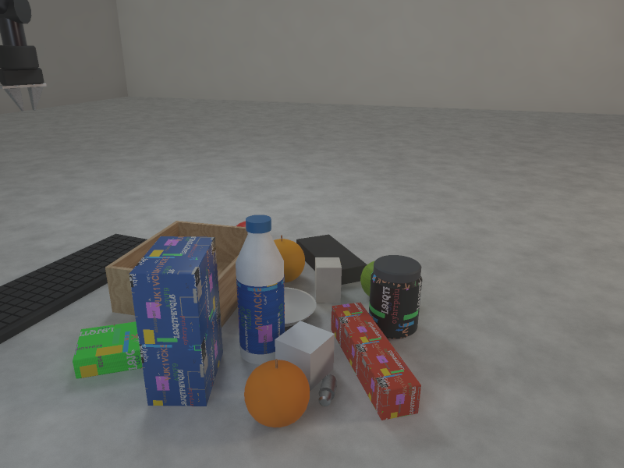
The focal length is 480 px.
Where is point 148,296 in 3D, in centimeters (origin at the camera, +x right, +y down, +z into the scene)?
(-16.3, 6.2, 47.6)

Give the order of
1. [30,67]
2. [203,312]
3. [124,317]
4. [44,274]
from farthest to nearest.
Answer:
[30,67] → [44,274] → [124,317] → [203,312]

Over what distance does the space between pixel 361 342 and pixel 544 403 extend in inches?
8.44

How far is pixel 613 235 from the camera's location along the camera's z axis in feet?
3.39

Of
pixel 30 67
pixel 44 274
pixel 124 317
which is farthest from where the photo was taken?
pixel 30 67

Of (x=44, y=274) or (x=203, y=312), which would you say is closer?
(x=203, y=312)

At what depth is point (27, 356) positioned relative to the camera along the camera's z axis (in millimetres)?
607

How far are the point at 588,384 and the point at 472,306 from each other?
20.2cm

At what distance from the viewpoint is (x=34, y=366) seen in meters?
0.59

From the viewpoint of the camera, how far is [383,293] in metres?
0.63

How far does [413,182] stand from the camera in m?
1.44

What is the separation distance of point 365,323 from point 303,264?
207mm

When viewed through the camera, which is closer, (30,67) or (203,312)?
(203,312)

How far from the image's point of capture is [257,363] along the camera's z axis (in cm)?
59.6

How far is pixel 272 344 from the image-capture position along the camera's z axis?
59.1cm

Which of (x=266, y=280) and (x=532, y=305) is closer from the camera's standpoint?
(x=266, y=280)

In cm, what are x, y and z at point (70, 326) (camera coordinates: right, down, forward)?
(-34.2, 13.1, 67.4)

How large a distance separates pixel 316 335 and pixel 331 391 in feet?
0.23

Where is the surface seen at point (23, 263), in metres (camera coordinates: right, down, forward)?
(-0.528, 0.053, 0.870)

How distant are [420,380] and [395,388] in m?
0.09

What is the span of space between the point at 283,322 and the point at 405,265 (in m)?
0.18

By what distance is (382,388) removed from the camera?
0.50 m

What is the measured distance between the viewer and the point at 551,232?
1042mm
